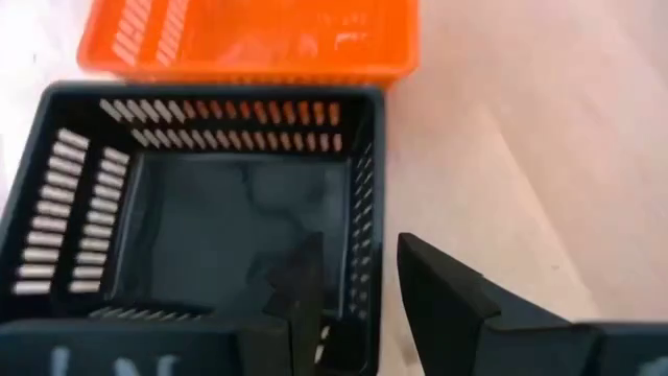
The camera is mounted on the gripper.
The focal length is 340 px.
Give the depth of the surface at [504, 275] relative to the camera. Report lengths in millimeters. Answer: Looks like 168 mm.
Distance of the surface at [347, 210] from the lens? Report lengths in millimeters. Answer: Around 180 mm.
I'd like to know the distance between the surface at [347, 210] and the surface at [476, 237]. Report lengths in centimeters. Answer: About 6.8 cm apart.
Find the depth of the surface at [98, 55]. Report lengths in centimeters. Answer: Looks like 16.0 cm.
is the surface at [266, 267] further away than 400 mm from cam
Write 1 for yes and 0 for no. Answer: 0
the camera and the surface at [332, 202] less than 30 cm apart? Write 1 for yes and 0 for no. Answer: 1
